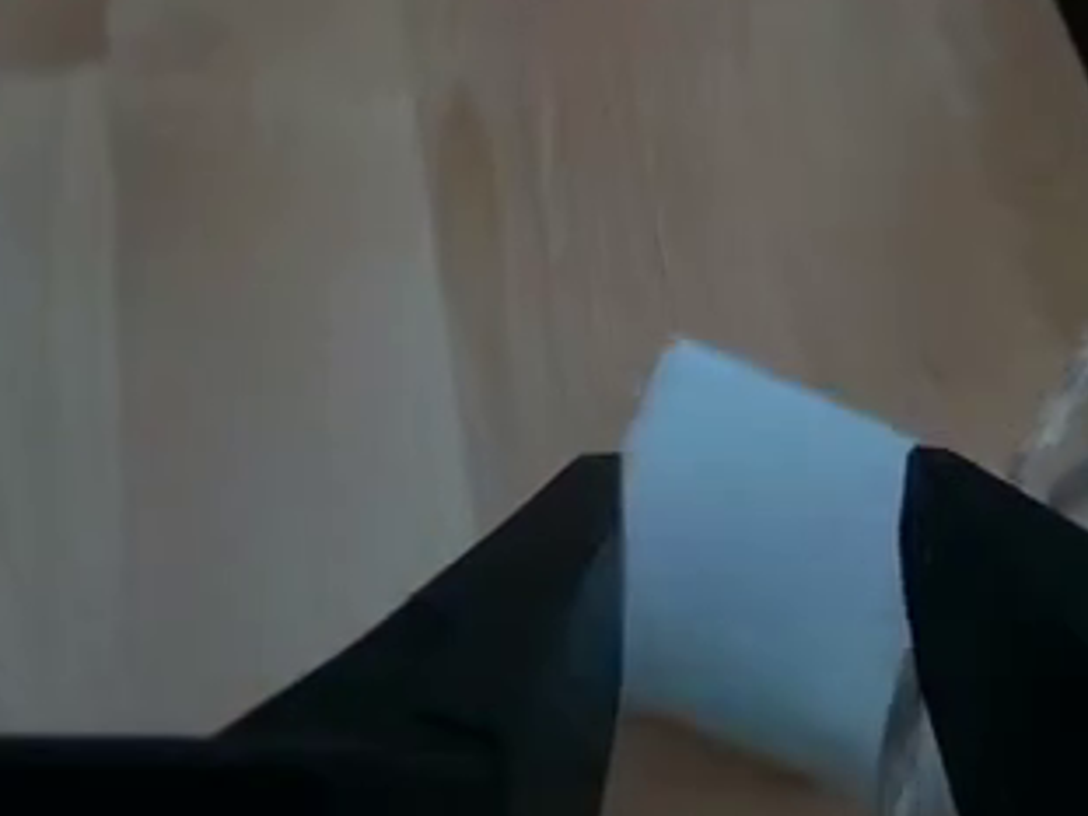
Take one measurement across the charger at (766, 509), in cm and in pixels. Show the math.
Actual size ≈ 4.3 cm
Edge pixels: (762, 753), (769, 371)
Size in the image = √((769 - 762)² + (753 - 371)²) = 382 px
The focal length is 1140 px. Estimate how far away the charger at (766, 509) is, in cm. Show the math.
Distance = focal length × actual size / size in the image = 1140 × 4.3 / 382 = 12.8 cm
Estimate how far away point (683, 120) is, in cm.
17.2
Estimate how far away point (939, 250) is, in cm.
16.9
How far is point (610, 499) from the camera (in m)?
0.093
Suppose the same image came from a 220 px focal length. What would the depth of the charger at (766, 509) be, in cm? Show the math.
Distance = focal length × actual size / size in the image = 220 × 4.3 / 382 = 2.5 cm
